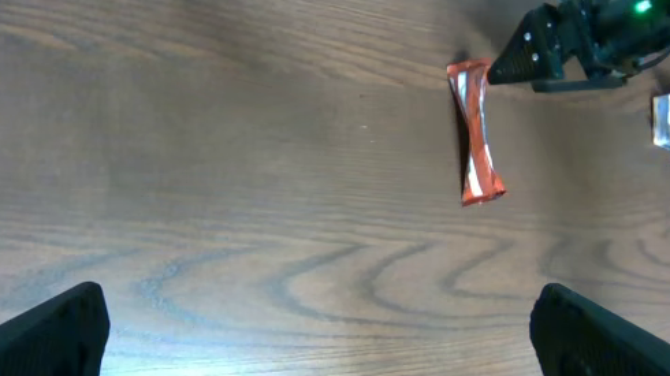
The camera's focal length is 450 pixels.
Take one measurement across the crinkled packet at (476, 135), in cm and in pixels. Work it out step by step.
Physical size ≈ 17.6 cm
Opposite edges: (468, 60), (484, 201)
Size in the image = √((484 - 468)² + (201 - 60)²) = 142 px
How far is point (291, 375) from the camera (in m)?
0.41
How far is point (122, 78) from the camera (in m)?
0.42
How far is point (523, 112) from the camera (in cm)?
57.5
